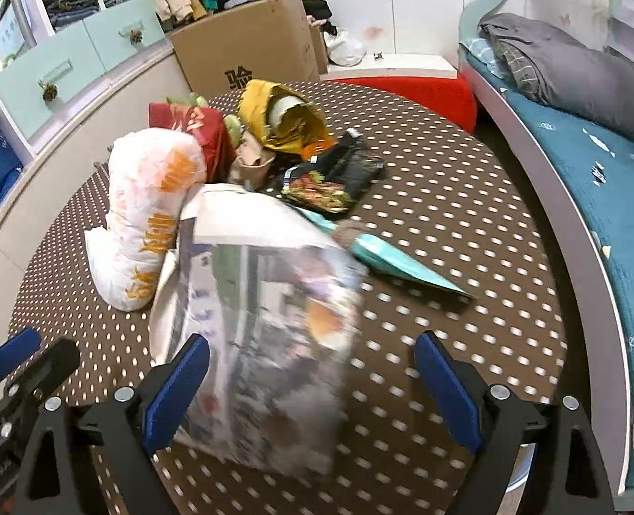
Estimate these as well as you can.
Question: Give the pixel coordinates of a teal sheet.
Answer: (402, 264)

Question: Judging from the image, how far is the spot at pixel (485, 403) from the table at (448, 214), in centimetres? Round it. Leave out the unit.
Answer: 13

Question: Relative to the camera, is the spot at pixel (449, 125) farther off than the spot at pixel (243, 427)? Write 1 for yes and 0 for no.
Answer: 1

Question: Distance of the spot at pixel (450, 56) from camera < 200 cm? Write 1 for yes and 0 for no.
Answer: 1

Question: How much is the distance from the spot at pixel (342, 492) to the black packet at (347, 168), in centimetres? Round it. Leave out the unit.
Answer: 19

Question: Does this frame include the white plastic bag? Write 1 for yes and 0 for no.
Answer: 1

